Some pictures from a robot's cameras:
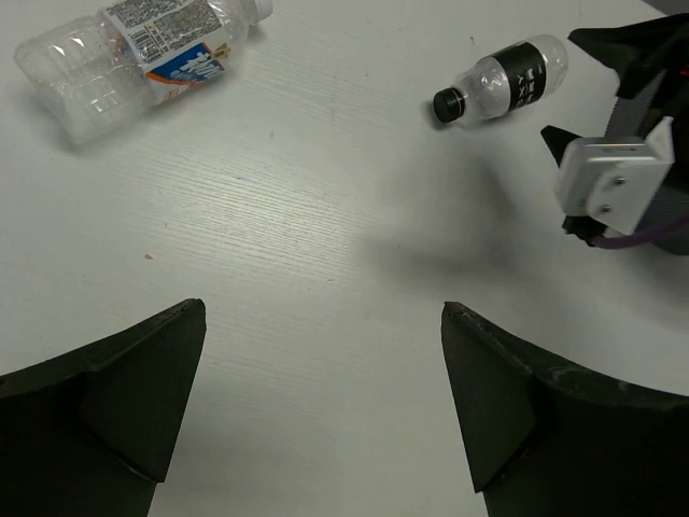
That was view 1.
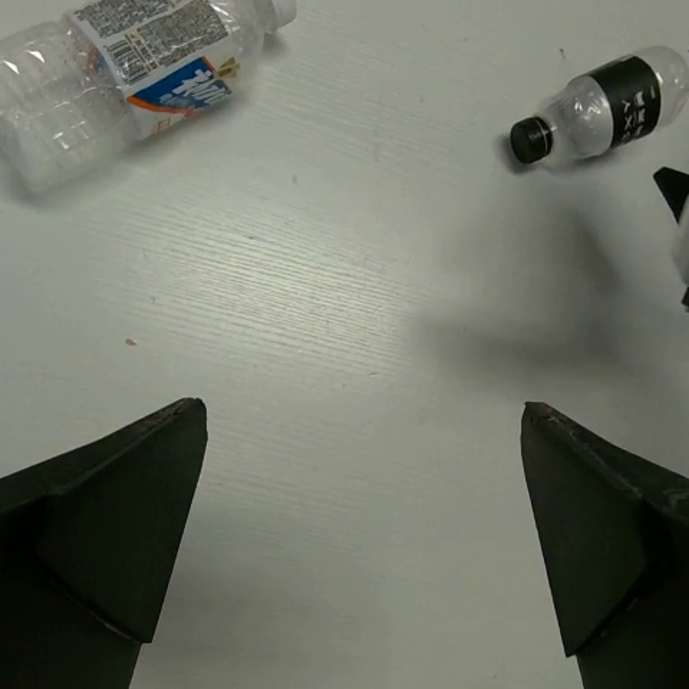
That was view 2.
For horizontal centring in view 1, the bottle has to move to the left.
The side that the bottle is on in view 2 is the right.
